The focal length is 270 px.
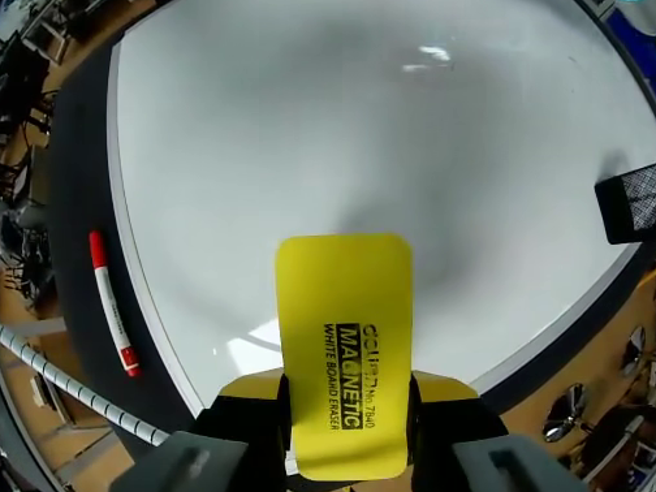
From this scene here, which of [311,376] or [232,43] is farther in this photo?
[232,43]

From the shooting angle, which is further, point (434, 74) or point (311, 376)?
point (434, 74)

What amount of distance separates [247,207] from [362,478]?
0.185 meters

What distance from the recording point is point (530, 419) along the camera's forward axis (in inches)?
7.16

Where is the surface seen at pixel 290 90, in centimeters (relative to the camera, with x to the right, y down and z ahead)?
(-3.3, -13.1, 20.4)

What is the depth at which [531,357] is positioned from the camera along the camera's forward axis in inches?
7.06

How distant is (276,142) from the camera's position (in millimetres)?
200

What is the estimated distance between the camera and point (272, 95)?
0.670 ft

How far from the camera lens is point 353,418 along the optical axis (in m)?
0.088

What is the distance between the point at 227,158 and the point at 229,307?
0.116m

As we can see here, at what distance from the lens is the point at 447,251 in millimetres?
189

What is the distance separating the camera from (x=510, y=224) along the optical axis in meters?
0.188

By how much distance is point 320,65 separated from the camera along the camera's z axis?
0.205 metres

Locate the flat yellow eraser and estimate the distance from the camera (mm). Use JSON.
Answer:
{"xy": [342, 341], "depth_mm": 90}

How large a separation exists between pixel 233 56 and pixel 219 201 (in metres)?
0.151

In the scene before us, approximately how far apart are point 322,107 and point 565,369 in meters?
0.346

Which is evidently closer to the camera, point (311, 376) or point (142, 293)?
point (311, 376)

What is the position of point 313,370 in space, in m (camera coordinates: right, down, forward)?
(-0.006, 0.044, 0.091)
